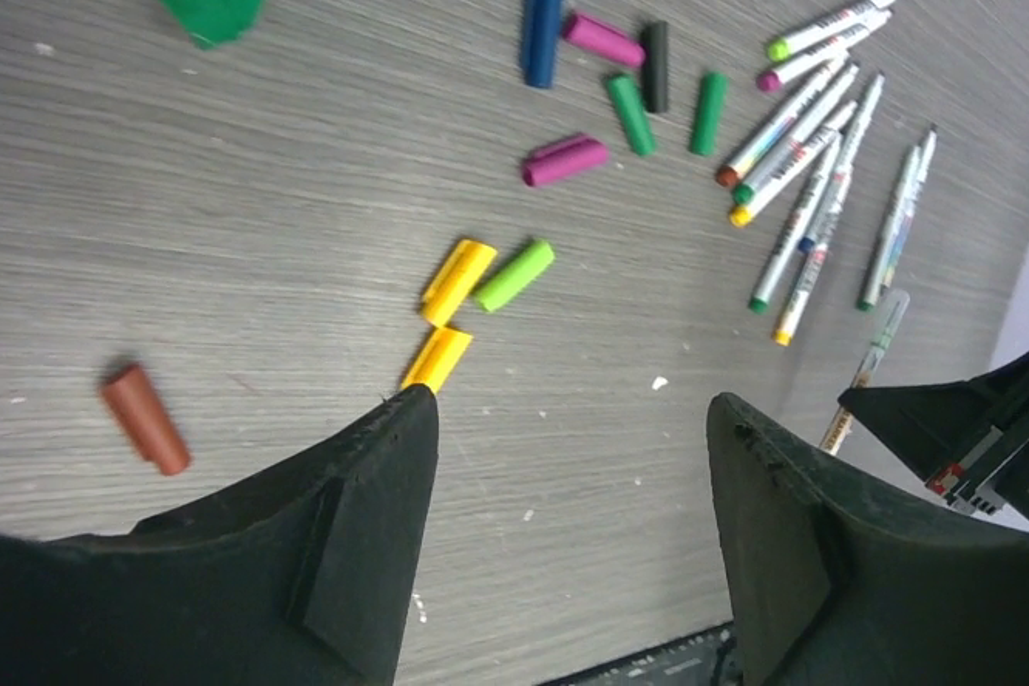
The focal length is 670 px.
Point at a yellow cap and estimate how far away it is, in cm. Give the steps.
Pixel: (468, 260)
Edges: (427, 319), (481, 243)
Apparent size = √((481 - 427)² + (319 - 243)²) = 93 px
Physical size ≈ 3.9 cm
Depth = focal length × physical size / apparent size = 670 × 3.9 / 93 = 28.1 cm
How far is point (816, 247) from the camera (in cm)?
44.1
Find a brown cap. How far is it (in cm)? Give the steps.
Pixel: (129, 393)
Edges: (116, 373), (177, 471)
Apparent size = √((177 - 116)² + (471 - 373)²) = 115 px
Physical size ≈ 4.1 cm
Depth = focal length × physical size / apparent size = 670 × 4.1 / 115 = 23.9 cm
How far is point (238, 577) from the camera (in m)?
0.06
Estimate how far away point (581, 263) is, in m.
0.34
